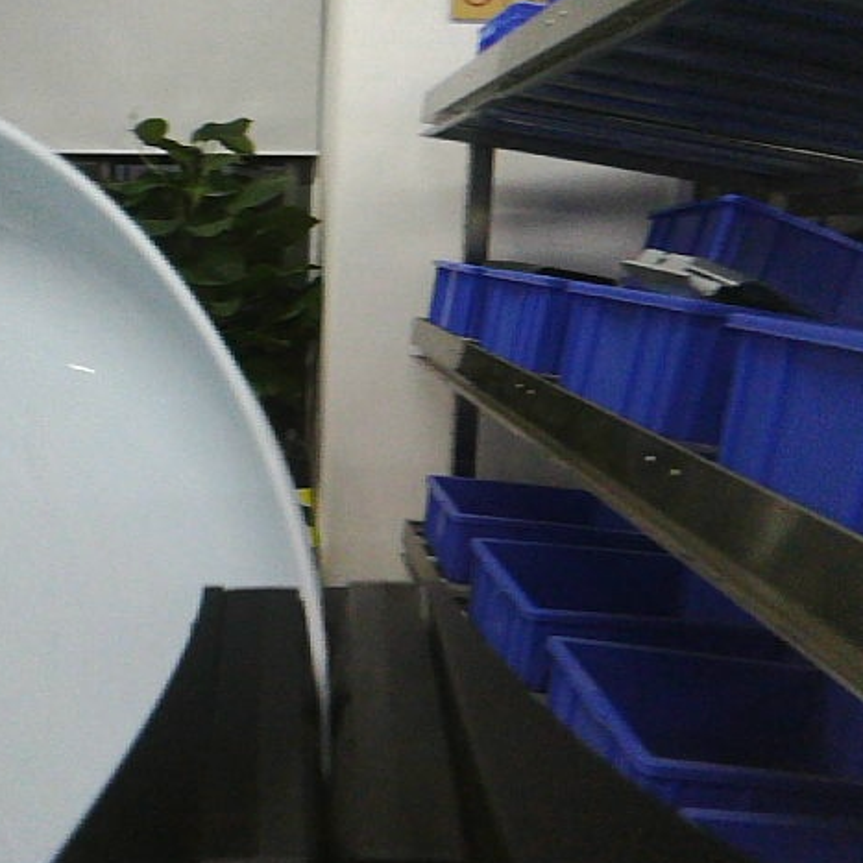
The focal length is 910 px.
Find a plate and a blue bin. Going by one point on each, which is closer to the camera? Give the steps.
Plate: pixel (2, 451), depth: about 15.9 cm
Blue bin: pixel (815, 424), depth: about 76.5 cm
Depths: 15.9 < 76.5
Closer to the camera: plate
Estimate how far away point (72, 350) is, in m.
0.159
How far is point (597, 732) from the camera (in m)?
1.339
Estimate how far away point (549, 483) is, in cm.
232.8
